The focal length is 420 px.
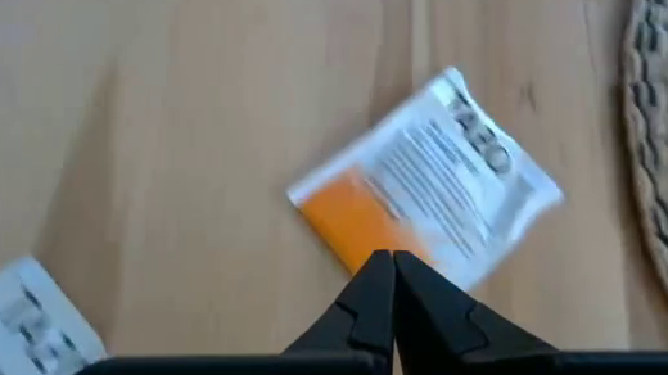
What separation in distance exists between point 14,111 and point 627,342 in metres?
0.23

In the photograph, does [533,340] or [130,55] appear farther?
[130,55]

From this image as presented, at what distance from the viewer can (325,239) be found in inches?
5.50

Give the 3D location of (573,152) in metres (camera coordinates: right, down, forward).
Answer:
(0.096, -0.014, 0.160)

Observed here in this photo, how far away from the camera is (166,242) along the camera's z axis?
133mm

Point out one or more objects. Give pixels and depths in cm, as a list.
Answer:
- orange-and-white sachet [428, 174]: 15.0 cm

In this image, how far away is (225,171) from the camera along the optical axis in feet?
0.46

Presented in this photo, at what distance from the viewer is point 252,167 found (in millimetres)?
142

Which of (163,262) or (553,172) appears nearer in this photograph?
(163,262)

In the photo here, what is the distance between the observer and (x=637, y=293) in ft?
0.50

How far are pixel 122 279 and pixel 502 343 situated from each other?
11.3 centimetres

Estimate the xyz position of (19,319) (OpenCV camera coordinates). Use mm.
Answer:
(-88, 37, 121)

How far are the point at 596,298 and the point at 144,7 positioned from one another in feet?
0.64

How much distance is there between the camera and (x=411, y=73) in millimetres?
157

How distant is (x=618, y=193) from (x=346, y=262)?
0.11 meters

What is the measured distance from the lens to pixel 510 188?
0.503 feet

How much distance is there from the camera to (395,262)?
9.5cm
